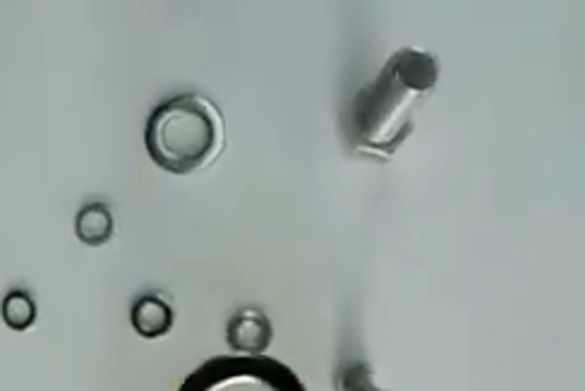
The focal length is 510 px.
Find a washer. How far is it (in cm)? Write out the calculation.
Location: (185, 128)
Endpoints: (185, 94), (185, 173)
Size in pixels = 173 - 94 = 79 px
Real size ≈ 3.7 cm
Depth = focal length × real size / size in pixels = 510 × 3.7 / 79 = 23.9 cm
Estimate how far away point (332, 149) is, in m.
0.22
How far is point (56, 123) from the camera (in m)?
0.23
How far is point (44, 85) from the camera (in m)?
0.24
